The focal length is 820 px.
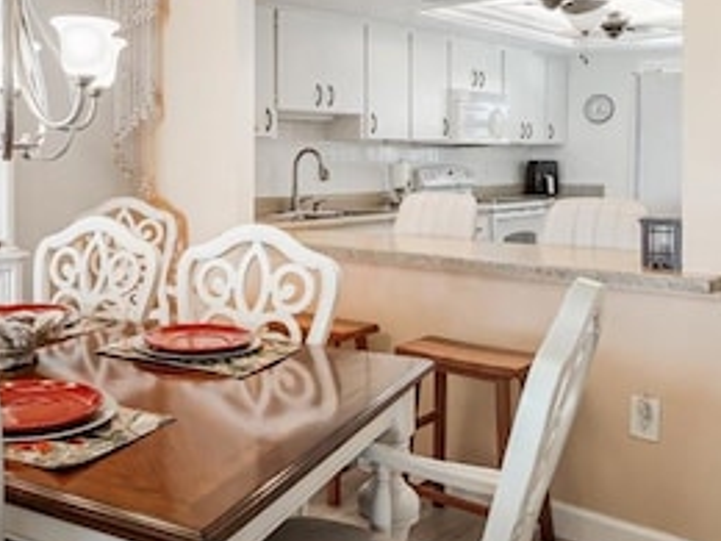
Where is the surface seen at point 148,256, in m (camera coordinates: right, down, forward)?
(-0.69, -0.04, 2.59)

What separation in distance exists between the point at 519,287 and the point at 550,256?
0.63ft

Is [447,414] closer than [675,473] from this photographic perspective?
No

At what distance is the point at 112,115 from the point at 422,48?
2803 millimetres

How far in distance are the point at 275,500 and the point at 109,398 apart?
19.4 inches

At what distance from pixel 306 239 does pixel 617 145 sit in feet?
16.0

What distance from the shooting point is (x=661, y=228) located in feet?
9.01

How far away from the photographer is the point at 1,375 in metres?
1.78

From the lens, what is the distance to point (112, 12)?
12.6 ft

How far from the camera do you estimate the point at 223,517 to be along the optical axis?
45.0 inches

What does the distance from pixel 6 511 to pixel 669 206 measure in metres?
7.36

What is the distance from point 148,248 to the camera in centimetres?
257

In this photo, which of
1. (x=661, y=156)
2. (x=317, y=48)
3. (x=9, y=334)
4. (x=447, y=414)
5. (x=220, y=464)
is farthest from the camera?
(x=661, y=156)

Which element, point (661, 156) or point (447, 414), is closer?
point (447, 414)

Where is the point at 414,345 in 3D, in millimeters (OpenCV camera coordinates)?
(165, 251, 3058)

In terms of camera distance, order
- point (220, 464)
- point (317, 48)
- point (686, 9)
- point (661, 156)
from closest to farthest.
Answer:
point (220, 464)
point (686, 9)
point (317, 48)
point (661, 156)

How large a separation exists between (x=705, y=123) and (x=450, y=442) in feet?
4.89

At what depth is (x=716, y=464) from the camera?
8.85 feet

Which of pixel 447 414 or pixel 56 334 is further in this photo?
pixel 447 414

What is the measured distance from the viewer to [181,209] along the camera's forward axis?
3932 millimetres

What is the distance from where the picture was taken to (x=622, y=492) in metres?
2.89

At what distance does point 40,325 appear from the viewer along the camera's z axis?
1.92m

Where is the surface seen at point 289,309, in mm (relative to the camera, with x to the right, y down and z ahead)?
(-210, 104, 2334)
